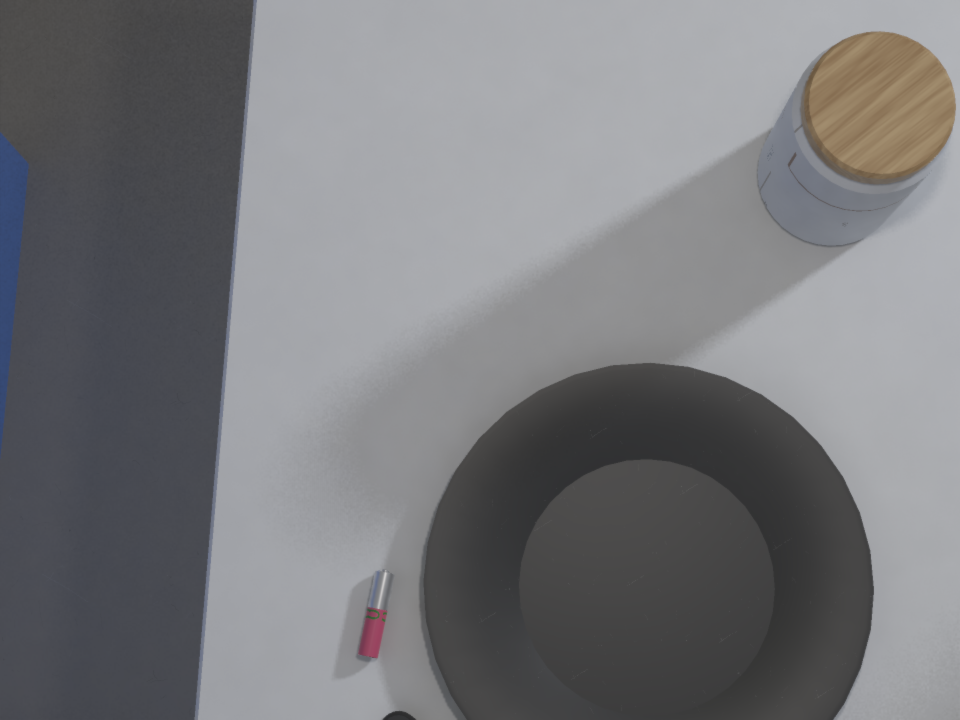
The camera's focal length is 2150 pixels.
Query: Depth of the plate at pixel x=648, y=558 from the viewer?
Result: 110.8 centimeters
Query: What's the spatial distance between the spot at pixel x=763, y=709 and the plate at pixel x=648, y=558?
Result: 9.6 centimeters
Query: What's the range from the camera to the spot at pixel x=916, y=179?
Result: 100.7 centimeters
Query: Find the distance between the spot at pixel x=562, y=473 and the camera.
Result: 111.2 centimeters
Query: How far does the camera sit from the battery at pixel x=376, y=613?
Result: 109.8 centimeters
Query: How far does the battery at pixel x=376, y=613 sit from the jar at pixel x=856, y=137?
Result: 34.1 centimeters
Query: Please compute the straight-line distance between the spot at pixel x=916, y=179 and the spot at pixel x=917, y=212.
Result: 13.5 centimeters
